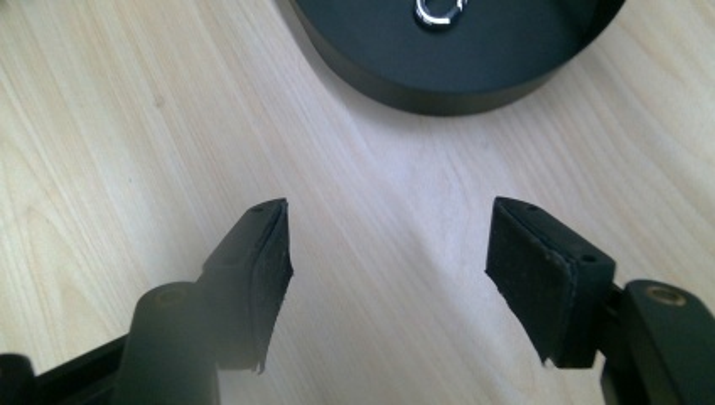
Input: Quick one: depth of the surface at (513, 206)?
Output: About 94 millimetres from the camera.
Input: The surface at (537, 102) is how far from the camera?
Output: 176 millimetres.
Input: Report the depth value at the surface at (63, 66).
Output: I'd estimate 187 millimetres.
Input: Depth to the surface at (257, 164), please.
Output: The camera is 177 millimetres from the surface at (257, 164).
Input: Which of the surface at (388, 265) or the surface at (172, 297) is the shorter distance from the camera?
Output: Looks like the surface at (172, 297).
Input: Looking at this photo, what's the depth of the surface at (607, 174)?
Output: The depth is 171 millimetres.
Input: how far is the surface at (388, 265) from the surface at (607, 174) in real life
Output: Around 112 millimetres.
